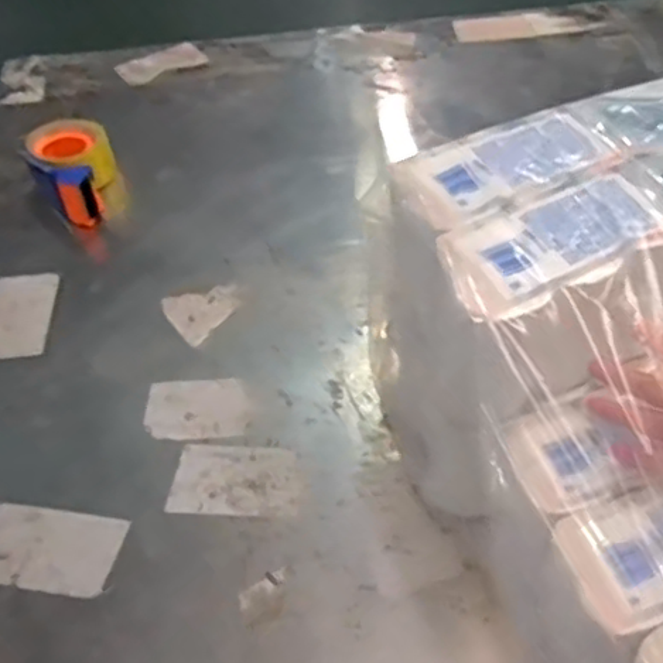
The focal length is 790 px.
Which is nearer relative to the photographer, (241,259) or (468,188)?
(468,188)

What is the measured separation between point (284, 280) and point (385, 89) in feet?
1.378

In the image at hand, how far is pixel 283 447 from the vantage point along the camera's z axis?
765 mm

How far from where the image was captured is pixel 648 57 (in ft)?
3.951

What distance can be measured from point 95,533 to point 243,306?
293 millimetres

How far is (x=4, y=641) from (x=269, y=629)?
0.213m

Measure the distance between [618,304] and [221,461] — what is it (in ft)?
1.334

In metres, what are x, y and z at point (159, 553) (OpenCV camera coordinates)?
(-0.148, 0.193, 0.701)

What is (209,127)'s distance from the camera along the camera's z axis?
44.25 inches

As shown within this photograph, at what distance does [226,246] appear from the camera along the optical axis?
38.69 inches

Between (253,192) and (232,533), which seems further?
(253,192)

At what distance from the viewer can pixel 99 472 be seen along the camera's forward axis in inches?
30.05

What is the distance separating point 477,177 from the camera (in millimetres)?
593

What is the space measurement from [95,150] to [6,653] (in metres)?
0.623

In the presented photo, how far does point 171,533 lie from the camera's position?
28.08 inches

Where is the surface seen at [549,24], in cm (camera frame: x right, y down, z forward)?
(35.3, -49.5, 127.3)

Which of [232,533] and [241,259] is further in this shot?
[241,259]

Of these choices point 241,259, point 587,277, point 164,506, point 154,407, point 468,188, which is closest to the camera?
point 587,277

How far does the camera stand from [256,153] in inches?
42.92

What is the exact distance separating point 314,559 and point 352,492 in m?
0.073

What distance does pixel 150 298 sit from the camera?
926 mm

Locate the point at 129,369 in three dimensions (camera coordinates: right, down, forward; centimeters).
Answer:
(-20.5, 4.0, 84.7)

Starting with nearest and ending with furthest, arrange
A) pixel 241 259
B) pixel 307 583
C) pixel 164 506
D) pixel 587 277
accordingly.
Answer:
pixel 587 277
pixel 307 583
pixel 164 506
pixel 241 259
